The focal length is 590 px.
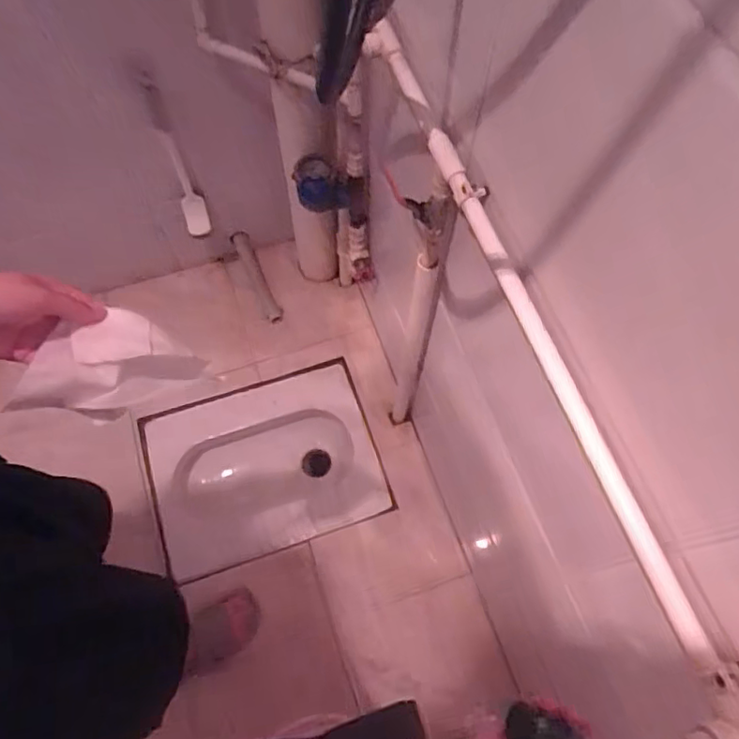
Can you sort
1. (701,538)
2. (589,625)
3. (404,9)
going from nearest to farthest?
(701,538) → (404,9) → (589,625)

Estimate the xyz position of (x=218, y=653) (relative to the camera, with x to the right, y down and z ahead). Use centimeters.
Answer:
(-32.3, 60.9, 126.5)

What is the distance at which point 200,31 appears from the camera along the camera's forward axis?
1035 millimetres

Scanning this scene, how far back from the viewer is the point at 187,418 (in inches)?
60.61

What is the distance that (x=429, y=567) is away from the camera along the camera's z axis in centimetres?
139.1

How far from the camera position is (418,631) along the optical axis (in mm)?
1345

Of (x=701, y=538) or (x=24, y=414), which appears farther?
(x=24, y=414)

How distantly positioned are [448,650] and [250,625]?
44.3 cm

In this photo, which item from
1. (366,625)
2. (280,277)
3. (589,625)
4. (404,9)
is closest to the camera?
(404,9)

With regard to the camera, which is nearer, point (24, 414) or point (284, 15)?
point (284, 15)

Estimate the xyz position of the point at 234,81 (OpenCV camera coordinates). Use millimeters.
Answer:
(-260, -556, 1136)

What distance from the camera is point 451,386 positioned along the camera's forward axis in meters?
1.457

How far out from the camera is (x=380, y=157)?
107.8 cm

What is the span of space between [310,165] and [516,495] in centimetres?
85.9

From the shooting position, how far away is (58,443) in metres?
1.492

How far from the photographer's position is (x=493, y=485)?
1.403 metres

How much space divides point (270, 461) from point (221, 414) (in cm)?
19.4

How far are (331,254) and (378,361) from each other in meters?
0.333

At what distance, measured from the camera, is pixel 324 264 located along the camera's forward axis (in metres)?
1.672

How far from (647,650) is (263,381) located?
1063 mm

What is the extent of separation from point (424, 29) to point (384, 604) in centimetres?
116.3

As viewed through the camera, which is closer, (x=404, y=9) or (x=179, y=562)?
(x=404, y=9)

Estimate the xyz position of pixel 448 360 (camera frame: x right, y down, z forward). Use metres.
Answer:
(0.194, -0.022, 1.439)
